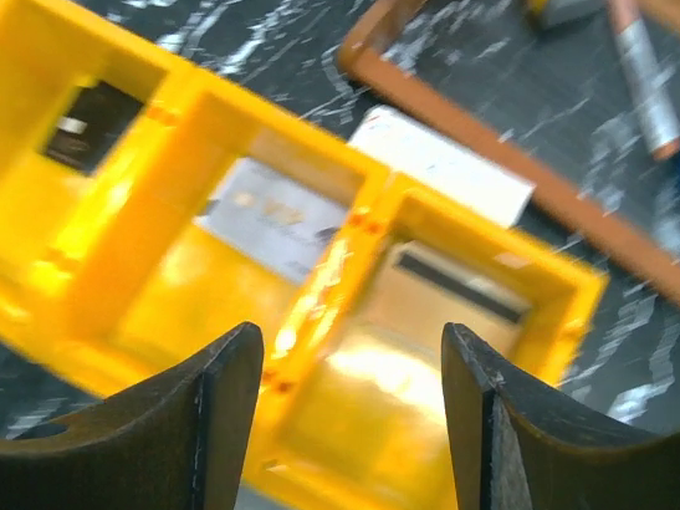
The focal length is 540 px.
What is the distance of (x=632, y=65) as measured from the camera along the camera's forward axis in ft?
1.15

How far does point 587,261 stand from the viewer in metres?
0.34

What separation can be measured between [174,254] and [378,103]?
0.552 ft

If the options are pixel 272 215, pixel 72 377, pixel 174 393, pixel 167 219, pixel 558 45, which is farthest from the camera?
pixel 558 45

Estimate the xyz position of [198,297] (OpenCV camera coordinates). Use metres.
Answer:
(-0.087, 0.027, 0.341)

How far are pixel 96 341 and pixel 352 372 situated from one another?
0.15 metres

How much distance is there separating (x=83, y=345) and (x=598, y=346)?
0.990 ft

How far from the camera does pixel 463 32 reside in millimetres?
381

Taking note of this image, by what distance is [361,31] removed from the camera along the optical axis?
1.116 feet

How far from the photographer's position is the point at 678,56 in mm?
358

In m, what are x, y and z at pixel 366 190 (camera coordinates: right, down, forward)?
(0.014, -0.033, 0.277)

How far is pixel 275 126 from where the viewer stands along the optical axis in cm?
28.8

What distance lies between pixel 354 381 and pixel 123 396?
0.24 m

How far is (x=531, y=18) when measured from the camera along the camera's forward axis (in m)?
0.38

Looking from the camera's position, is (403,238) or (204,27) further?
(204,27)

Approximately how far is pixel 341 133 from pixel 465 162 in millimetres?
89

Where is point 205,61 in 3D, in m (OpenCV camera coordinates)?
(-0.092, -0.134, 0.384)

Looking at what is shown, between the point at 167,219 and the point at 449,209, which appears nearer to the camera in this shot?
the point at 449,209

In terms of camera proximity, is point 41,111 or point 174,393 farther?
point 41,111

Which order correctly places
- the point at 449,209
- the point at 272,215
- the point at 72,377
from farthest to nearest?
the point at 272,215 → the point at 72,377 → the point at 449,209

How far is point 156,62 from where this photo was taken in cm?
29.7

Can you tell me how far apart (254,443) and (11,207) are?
23.0cm

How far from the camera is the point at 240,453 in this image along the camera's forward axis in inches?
4.86
